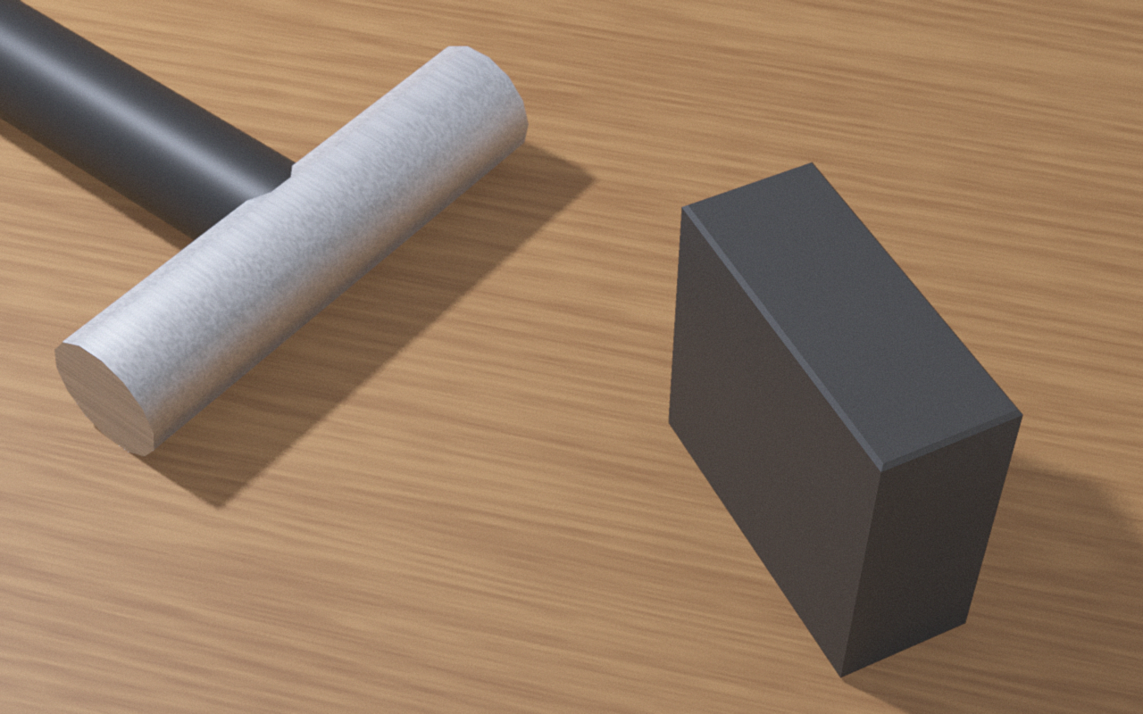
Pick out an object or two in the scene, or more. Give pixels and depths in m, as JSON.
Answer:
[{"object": "hammer", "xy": [237, 210], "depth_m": 0.384}]

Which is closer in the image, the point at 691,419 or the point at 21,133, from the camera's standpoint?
the point at 691,419

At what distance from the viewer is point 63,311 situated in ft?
1.310

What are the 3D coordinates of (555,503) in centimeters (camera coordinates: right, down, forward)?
(-0.3, 2.8, 36.7)

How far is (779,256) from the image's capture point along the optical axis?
1.069 feet

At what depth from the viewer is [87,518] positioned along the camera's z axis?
1.194 feet

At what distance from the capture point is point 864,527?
1.013 feet

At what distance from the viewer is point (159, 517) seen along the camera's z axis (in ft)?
1.195

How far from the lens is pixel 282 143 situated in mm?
433

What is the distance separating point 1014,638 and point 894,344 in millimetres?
68

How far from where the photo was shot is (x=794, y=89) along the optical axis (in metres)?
0.446

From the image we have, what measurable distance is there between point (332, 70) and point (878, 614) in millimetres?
196

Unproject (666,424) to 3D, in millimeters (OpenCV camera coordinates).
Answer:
(19, 13, 379)

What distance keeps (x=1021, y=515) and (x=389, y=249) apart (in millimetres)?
137

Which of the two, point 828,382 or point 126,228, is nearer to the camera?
point 828,382

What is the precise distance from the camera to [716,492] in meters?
0.367

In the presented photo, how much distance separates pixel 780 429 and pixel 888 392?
2.7 centimetres

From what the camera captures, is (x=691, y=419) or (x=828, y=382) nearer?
(x=828, y=382)
